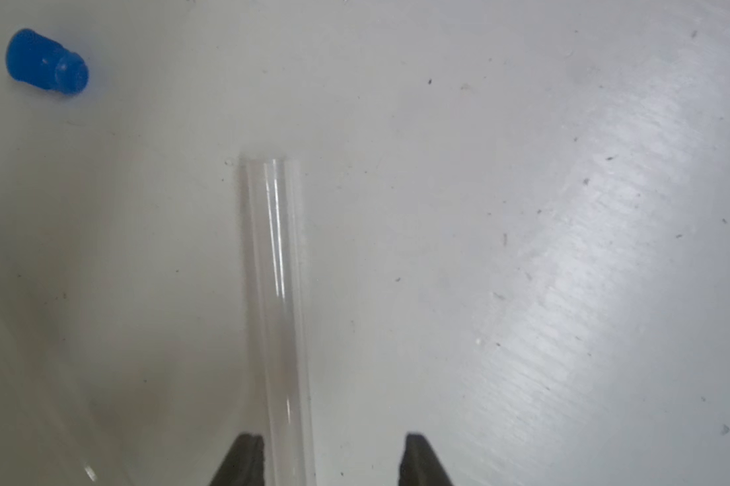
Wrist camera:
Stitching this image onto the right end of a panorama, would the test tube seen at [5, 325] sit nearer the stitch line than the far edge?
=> yes
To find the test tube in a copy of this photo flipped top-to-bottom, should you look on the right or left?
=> left
